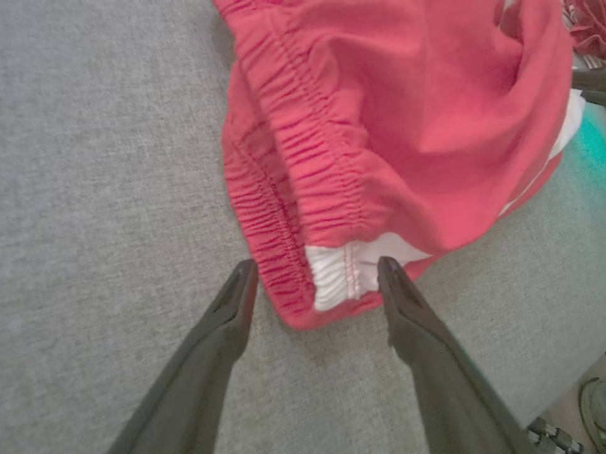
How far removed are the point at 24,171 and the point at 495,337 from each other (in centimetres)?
21.9

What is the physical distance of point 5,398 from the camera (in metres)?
0.084

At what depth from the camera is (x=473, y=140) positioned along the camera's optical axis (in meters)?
0.107

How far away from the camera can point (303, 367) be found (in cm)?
11.7

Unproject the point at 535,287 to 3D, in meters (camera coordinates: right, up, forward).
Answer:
(0.144, -0.038, 0.180)

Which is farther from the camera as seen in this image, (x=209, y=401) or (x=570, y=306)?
(x=570, y=306)

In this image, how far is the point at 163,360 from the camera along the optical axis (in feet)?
0.328

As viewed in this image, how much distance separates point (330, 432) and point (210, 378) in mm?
77

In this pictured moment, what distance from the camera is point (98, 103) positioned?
0.377 feet

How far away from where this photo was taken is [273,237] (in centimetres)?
11.6

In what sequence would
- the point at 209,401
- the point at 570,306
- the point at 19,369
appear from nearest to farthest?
the point at 209,401 < the point at 19,369 < the point at 570,306

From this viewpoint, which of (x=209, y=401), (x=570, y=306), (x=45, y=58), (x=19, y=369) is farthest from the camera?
(x=570, y=306)

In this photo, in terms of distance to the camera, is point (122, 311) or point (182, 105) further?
point (182, 105)

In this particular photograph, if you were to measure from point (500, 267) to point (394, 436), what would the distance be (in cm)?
11.0

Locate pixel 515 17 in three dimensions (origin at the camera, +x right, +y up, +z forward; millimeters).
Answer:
(91, 90, 128)

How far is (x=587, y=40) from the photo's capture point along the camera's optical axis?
294 mm

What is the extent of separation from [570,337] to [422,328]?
0.646ft

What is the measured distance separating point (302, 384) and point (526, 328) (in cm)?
14.4

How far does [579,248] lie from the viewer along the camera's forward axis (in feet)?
0.684

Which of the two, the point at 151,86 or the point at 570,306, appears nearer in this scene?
the point at 151,86

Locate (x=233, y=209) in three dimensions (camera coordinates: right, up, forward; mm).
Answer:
(-27, 7, 121)

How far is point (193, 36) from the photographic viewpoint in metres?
0.138

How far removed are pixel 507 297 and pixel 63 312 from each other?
0.205 m
